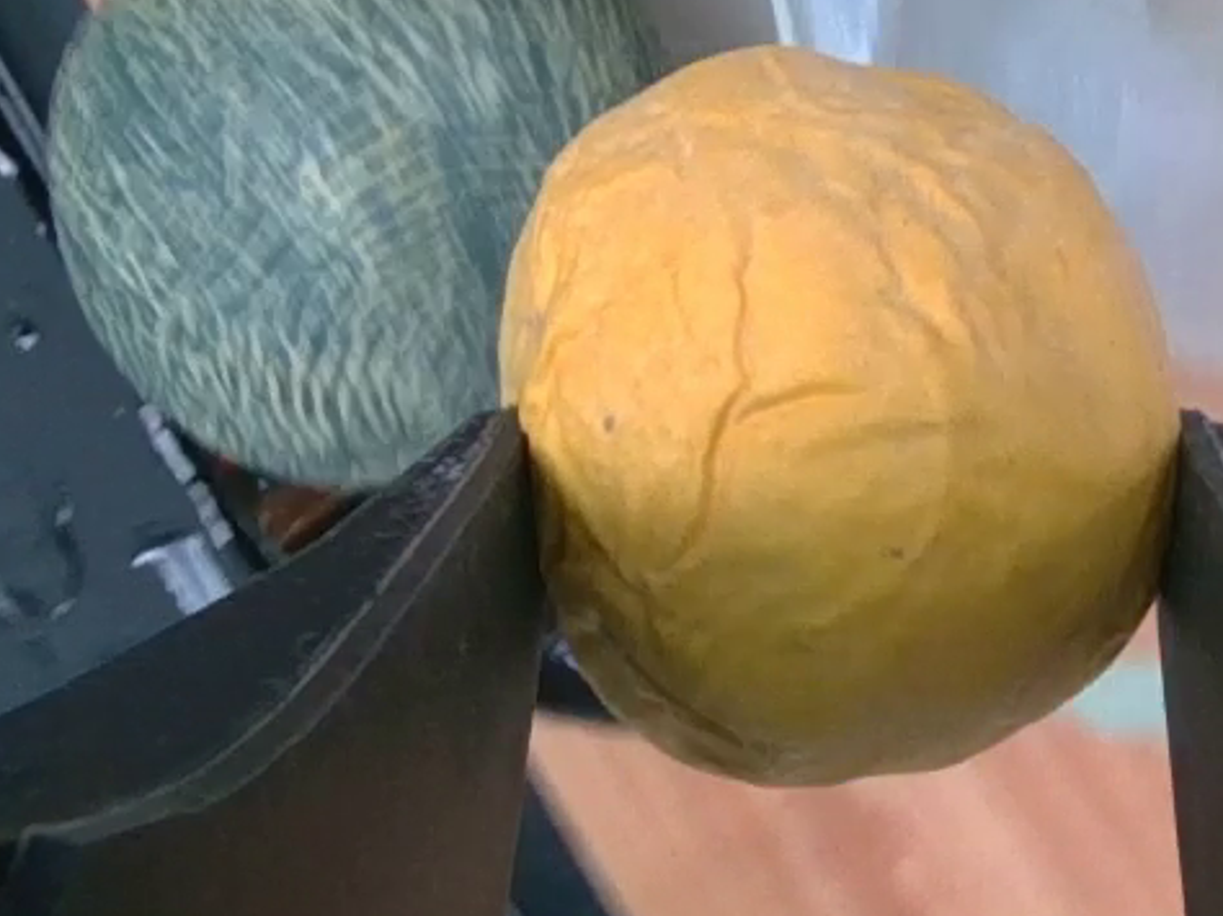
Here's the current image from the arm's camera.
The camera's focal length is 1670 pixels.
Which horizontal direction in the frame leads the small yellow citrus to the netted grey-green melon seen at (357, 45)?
left
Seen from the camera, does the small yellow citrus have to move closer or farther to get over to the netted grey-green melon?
farther
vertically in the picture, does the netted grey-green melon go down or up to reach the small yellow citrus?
down
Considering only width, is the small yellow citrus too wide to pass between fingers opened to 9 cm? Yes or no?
no
